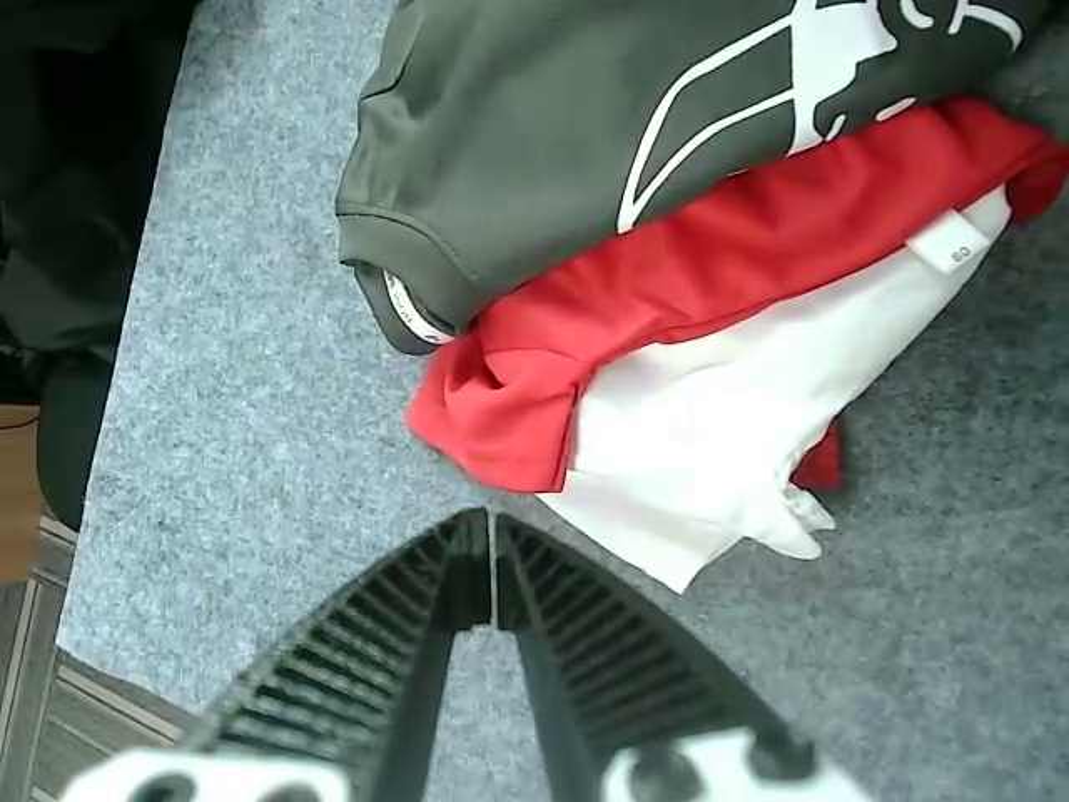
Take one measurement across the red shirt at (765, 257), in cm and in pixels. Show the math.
Real size ~ 22.1 cm
Edges: (436, 447), (1008, 118)
Size in pixels = sqrt((1008 - 436)**2 + (447 - 118)**2) = 660 px
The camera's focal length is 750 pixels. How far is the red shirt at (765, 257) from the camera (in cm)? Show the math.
Depth = focal length * real size / size in pixels = 750 * 22.1 / 660 = 25.1 cm
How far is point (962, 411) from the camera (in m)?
0.26
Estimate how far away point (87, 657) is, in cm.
38.9
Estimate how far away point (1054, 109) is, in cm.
24.7
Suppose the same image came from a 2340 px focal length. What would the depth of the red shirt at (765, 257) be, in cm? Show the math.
Depth = focal length * real size / size in pixels = 2340 * 22.1 / 660 = 78.4 cm
